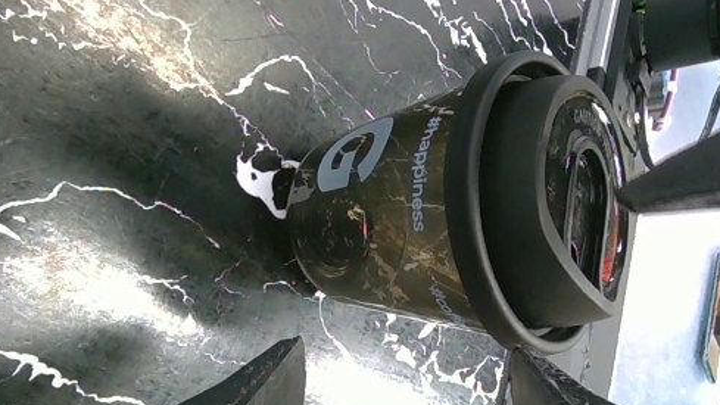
Operator: What lateral correction lines the TCP up with the lidless black cup at (x=398, y=230)? Report lengths in centimeters.
Robot: 0.4 cm left
Operator: Need depth of the lidless black cup at (x=398, y=230) from the camera. Report lengths in centimeters.
Robot: 16.0 cm
